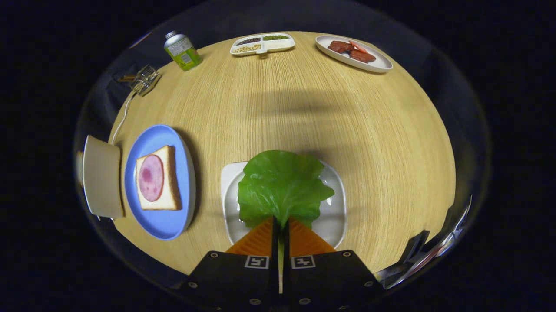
Where in the image do you see a white tray, and how far from the camera (in centimeters)? -> x=337, y=216, 15 cm
Where in the image can you see a wood-grain worktop? -> x=282, y=112
Distance of point x=193, y=158 relative to point x=347, y=121? Roughly is fine. Use a full sentence. -> The direct distance between point x=347, y=121 and point x=193, y=158 works out to 23 cm.
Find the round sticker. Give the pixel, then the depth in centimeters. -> I can't spot any round sticker.
